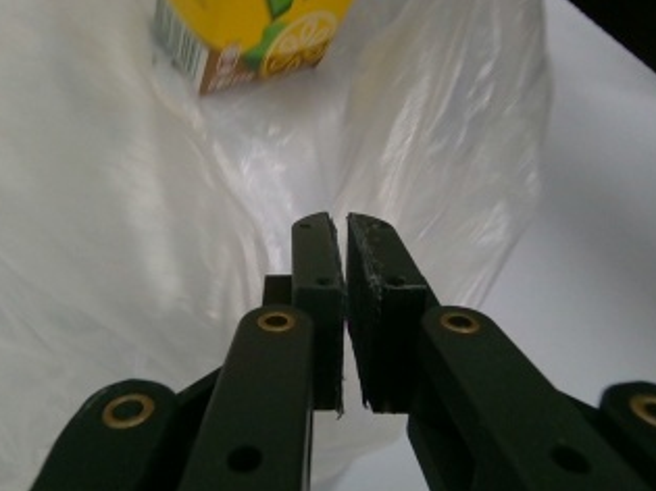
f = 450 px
1. What's the range from the camera to the spot at (107, 48) (cm)? Reply in plain English.
Relative to the camera, the spot at (107, 48) sits at a depth of 16.3 centimetres.
2. What's the range from the camera to the spot at (5, 462) (cm)? Reply in plain English.
Seen from the camera, the spot at (5, 462) lies at a depth of 9.9 centimetres.
3. Please tell me the depth of the spot at (448, 336) as seen from the camera. Give it in cm. Reply in plain English.
From the viewpoint of this photo, the spot at (448, 336) is 6.8 centimetres away.
